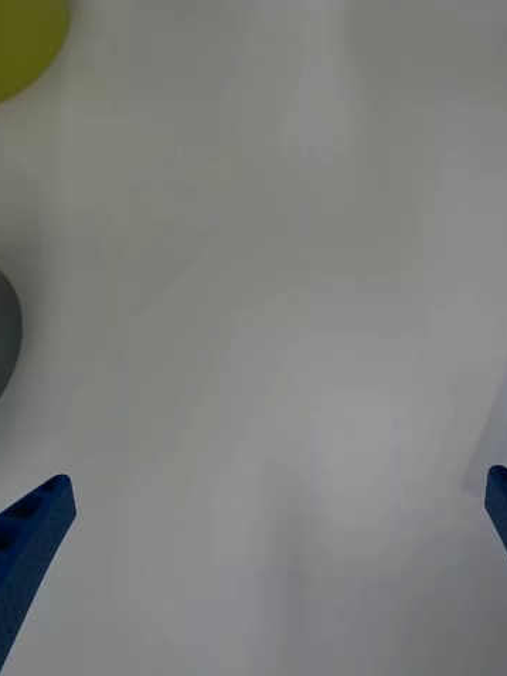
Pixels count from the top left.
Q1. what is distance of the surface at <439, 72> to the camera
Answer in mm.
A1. 405

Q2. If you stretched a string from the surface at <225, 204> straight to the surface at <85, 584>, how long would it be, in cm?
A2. 27.6

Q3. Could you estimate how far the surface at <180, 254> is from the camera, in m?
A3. 0.414

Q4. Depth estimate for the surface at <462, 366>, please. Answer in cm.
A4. 34.0

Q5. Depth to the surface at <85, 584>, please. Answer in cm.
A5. 35.8

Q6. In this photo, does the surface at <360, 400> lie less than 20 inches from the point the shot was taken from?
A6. Yes.

